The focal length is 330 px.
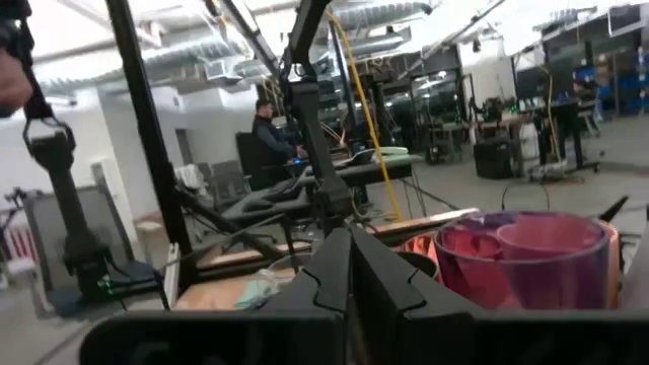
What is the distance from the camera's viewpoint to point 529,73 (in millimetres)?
4524

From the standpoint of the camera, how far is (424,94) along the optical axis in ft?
19.11

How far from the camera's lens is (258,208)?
1.22m

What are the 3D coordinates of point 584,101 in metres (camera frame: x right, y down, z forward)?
(3.528, -1.118, 4.385)

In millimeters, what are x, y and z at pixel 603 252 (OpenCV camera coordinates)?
(148, 36, 171)

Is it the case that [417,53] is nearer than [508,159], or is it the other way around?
[508,159]

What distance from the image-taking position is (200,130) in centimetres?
471.2

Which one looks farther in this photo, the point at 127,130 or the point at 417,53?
the point at 417,53

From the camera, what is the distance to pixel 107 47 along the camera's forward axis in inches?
152.15

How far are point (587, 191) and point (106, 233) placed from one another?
178.00 inches

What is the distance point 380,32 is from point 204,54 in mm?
2970

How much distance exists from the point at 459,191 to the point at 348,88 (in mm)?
3878

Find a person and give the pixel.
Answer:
(270, 132)

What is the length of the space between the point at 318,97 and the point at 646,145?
246.39 inches

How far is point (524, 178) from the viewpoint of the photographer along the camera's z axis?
4.62 metres

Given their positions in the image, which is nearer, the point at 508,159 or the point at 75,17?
the point at 75,17

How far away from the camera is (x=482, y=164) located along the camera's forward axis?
17.427 feet

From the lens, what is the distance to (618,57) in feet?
16.99
